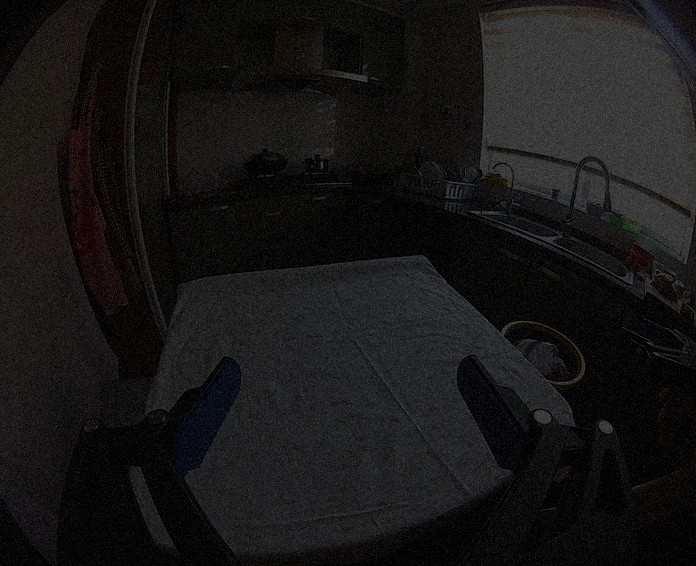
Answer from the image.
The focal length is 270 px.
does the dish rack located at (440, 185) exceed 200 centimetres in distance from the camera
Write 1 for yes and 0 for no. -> 0
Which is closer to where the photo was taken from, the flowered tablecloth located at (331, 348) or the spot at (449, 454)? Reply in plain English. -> Of the flowered tablecloth located at (331, 348) and the spot at (449, 454), the lower depth value goes to the spot at (449, 454).
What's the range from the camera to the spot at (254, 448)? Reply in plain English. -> The depth of the spot at (254, 448) is 24.1 centimetres.
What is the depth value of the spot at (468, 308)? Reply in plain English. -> In this image, the depth of the spot at (468, 308) is roughly 51.8 centimetres.
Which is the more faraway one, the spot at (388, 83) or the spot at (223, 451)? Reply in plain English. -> Between the spot at (388, 83) and the spot at (223, 451), the more distant from the lens is the spot at (388, 83).
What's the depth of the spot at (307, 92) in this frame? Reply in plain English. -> The camera sees the spot at (307, 92) at a depth of 172.1 centimetres.
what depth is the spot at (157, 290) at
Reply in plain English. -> The camera sees the spot at (157, 290) at a depth of 101.9 centimetres.
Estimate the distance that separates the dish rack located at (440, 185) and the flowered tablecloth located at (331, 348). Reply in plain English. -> The Euclidean distance from the dish rack located at (440, 185) to the flowered tablecloth located at (331, 348) measures 134.6 centimetres.
